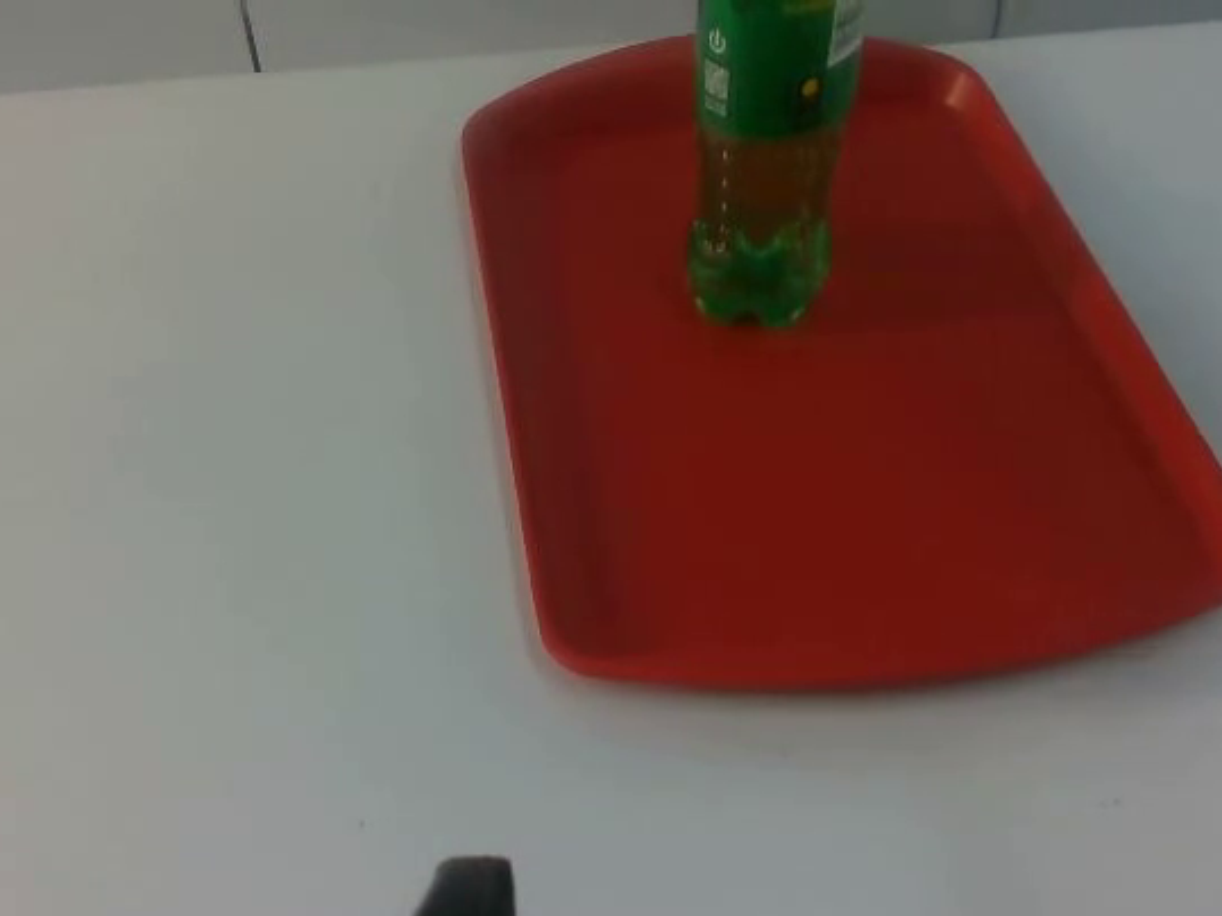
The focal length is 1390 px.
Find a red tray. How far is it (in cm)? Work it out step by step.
Location: (957, 477)
Endpoints: (505, 409), (1120, 307)
Size in the image = √((1120 - 505)² + (409 - 307)²) = 623 px
Actual size ≈ 25.6 cm
Distance from the camera = focal length · actual size / size in the image = 1390 · 25.6 / 623 = 57.1 cm
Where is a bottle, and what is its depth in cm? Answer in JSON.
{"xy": [776, 57], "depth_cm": 48.4}
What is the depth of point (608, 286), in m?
0.606
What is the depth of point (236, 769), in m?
0.457
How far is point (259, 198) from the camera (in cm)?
65.9
